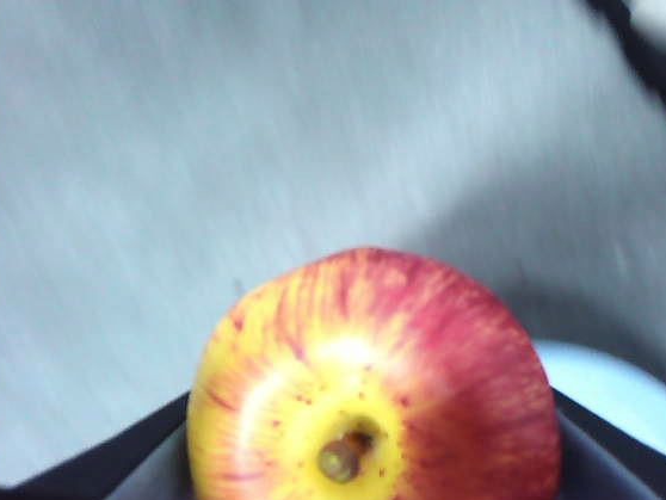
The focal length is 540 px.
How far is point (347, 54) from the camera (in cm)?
22.0
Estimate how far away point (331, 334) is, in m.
0.085
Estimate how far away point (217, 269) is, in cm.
21.6
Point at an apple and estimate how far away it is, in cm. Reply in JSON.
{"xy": [372, 393], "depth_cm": 8.4}
